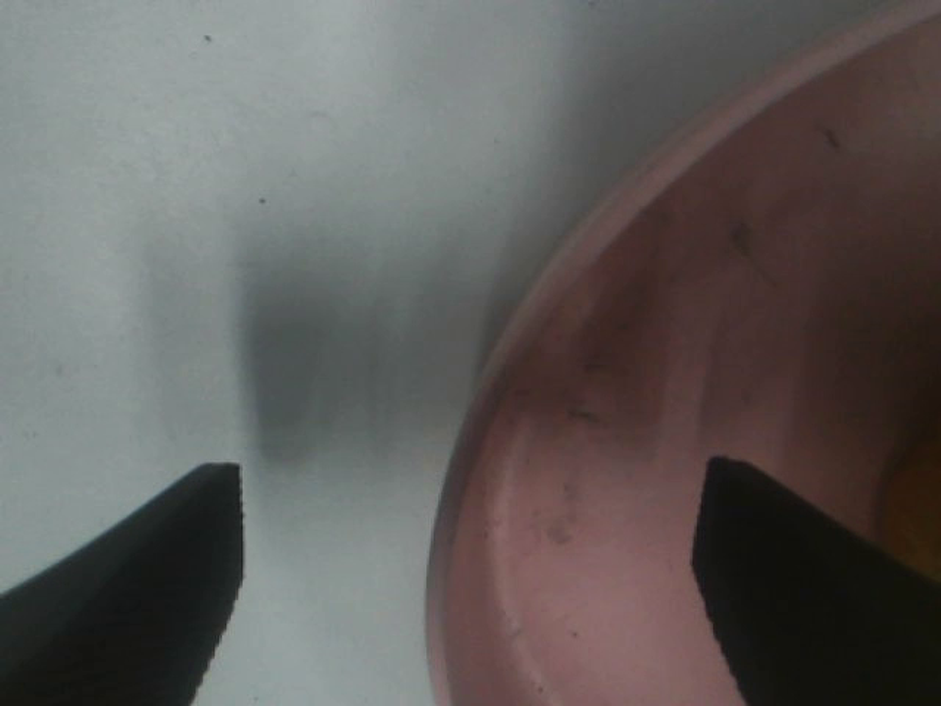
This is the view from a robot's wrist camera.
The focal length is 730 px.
finger alignment to the round pink plate at pixel [691, 369]	Right 3.5 cm, up 2.4 cm
